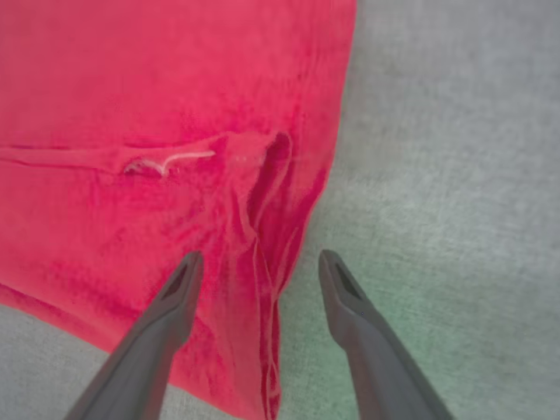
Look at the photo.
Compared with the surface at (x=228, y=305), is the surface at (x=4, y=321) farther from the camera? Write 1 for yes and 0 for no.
1
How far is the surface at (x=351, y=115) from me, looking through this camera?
4.9 inches
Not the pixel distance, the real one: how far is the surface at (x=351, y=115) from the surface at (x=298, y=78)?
1.1 inches
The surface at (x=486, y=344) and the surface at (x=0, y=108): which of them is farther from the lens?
the surface at (x=0, y=108)
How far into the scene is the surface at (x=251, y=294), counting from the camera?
4.7 inches
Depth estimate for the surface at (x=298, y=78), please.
4.8 inches
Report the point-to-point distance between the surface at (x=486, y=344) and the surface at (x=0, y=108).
10.2 inches
